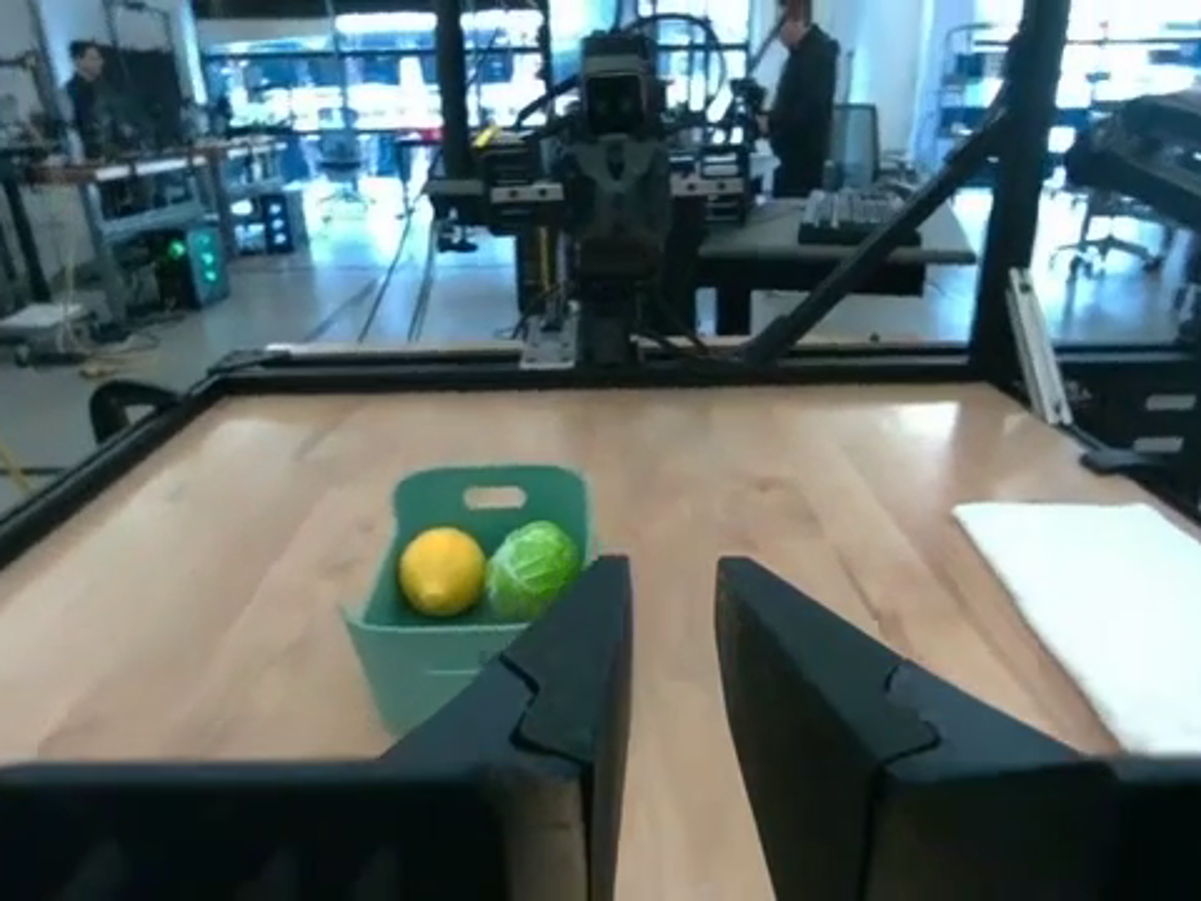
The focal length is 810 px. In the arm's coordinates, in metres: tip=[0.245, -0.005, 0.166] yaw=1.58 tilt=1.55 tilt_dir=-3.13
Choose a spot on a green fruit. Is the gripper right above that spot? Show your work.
Green fruit: pixel (534, 566)
Where the gripper would land: below the image
Offset right in the image ≈ -0.047 m
Offset up in the image ≈ 0.239 m
Image right, in the arm's axes = (cos(yaw), sin(yaw)) = (cos(1.58), sin(1.58)) = (-0.009, 1.000)
Image up, in the arm's axes = (-sin(yaw), cos(yaw)) = (-1.000, -0.009)
Move = offset right · image right + offset up · image up = -0.047 · (-0.009, 1.000) + 0.239 · (-1.000, -0.009) = (-0.239, -0.049) m
Goal = tip + move = (0.245, -0.005) + (-0.239, -0.049) = (0.006, -0.054) m
Length of the move = √((-0.239)² + (-0.049)²) = 0.244 m
Lined up (within 0.02 m)? 0.244 ≥ 0.02, so no
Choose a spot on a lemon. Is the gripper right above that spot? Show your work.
Lemon: pixel (444, 561)
Where the gripper would land: below the image
Offset right in the image ≈ -0.091 m
Offset up in the image ≈ 0.249 m
Image right, in the arm's axes = (cos(yaw), sin(yaw)) = (cos(1.58), sin(1.58)) = (-0.009, 1.000)
Image up, in the arm's axes = (-sin(yaw), cos(yaw)) = (-1.000, -0.009)
Move = offset right · image right + offset up · image up = -0.091 · (-0.009, 1.000) + 0.249 · (-1.000, -0.009) = (-0.248, -0.093) m
Goal = tip + move = (0.245, -0.005) + (-0.248, -0.093) = (-0.003, -0.098) m
Length of the move = √((-0.248)² + (-0.093)²) = 0.265 m
Lined up (within 0.02 m)? 0.265 ≥ 0.02, so no
